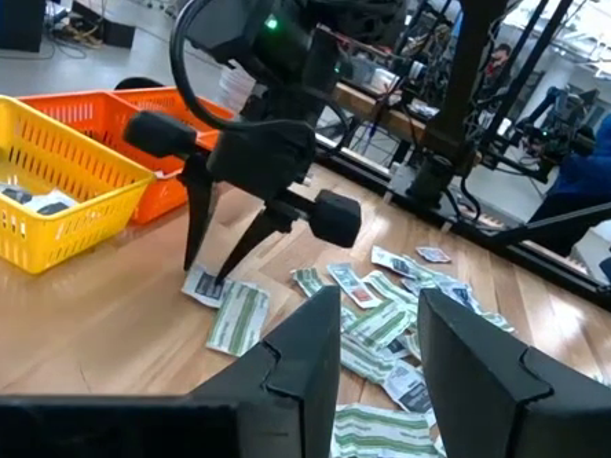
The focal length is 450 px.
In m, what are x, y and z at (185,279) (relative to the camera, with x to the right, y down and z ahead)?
(-0.096, 0.041, 0.368)

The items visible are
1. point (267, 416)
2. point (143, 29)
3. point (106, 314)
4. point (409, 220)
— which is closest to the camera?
point (267, 416)

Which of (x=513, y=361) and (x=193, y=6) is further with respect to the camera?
(x=193, y=6)

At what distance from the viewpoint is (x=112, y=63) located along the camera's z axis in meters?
3.972

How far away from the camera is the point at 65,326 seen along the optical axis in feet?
0.938

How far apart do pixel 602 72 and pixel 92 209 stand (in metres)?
3.904

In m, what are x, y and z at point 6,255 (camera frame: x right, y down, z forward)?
(-0.197, 0.018, 0.309)

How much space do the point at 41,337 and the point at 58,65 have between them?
3.776m

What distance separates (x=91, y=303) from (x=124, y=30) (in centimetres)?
483.8

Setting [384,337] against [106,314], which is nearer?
[106,314]

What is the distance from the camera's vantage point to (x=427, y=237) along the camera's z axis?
2.191 ft

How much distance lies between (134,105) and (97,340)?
1.100 feet

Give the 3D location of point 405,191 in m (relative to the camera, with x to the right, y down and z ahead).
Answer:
(0.169, -0.063, 0.743)

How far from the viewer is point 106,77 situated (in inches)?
141.78

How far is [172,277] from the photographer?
14.41 inches

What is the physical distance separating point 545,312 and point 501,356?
0.612m

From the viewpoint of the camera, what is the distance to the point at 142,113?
1.095 ft

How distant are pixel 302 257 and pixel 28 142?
0.263 m

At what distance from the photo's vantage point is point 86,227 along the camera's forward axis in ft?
1.070

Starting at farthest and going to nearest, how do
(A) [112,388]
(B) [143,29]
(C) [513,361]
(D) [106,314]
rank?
(B) [143,29] → (D) [106,314] → (A) [112,388] → (C) [513,361]

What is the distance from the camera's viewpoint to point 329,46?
0.332 meters

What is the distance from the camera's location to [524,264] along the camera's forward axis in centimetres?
71.6

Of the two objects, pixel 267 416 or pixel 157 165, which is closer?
pixel 267 416
